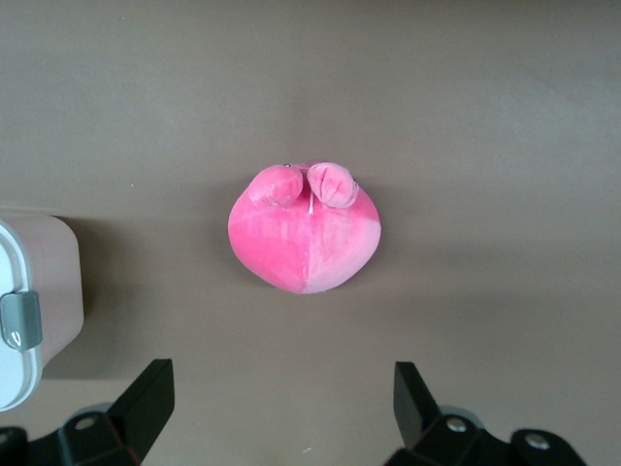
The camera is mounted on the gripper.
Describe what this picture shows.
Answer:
A round, bright pink plush object sits on a plain grey surface, with part of a pale latched container at the left and two black gripper fingers at the bottom.
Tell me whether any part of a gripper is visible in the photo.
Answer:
Yes, two black gripper fingers are visible along the bottom edge.
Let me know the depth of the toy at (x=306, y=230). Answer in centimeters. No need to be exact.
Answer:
Approx. 41 centimetres.
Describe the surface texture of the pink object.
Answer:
Soft, velvety plush
